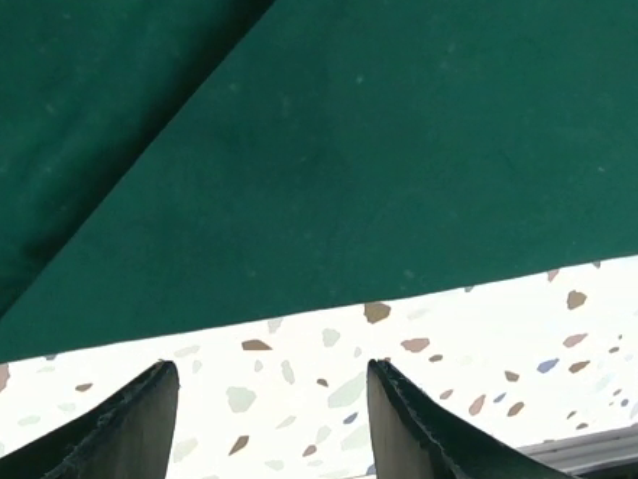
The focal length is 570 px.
Left or right: where is the green cloth at x=463, y=103 relative to the jaws?
=> Right.
Compute the distance along the gripper's forward axis from the finger tips to the green cloth at x=463, y=103.
=> Approximately 16.6 cm.
